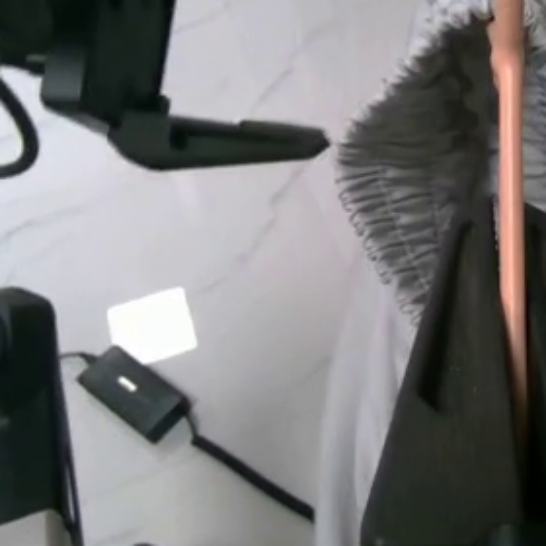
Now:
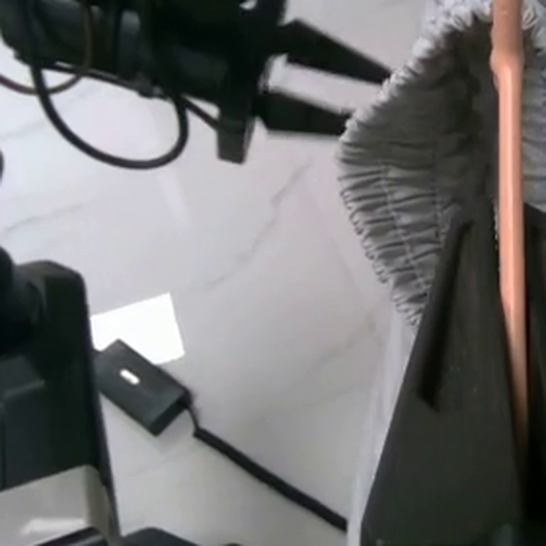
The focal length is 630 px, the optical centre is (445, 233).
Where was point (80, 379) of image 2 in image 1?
[46, 414]
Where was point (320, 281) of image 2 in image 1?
[320, 283]
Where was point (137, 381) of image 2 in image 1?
[134, 388]
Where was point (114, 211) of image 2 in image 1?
[113, 214]
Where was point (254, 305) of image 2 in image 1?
[253, 308]
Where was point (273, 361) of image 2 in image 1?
[273, 366]
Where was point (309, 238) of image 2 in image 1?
[309, 239]
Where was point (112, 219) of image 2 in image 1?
[111, 222]
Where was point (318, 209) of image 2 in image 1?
[319, 209]
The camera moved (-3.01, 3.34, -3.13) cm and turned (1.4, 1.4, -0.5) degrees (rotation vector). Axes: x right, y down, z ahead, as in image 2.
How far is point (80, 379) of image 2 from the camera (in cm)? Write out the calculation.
Same point in image 1: (46, 414)
Lens distortion: too large to triangulate
Depth by eye ≈ 51.9 cm
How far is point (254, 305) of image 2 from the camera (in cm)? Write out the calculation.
Same point in image 1: (253, 308)
Lens distortion: small
With the camera's turn undone = (253, 308) rotated by (-1.4, -1.4, 0.5) degrees = (235, 323)
Shift in x = 235 - 254 = -19 px
Pixels from centre = 235 - 445 = -210 px
Depth = (focal length · move right - pixels from centre · move ahead) / shift = (630 · (-3.01) - (-210) · (-3.13)) / (-19) = (-1896.3 - 657.3) / (-19) = -2553.6 / (-19) = 134.4 cm
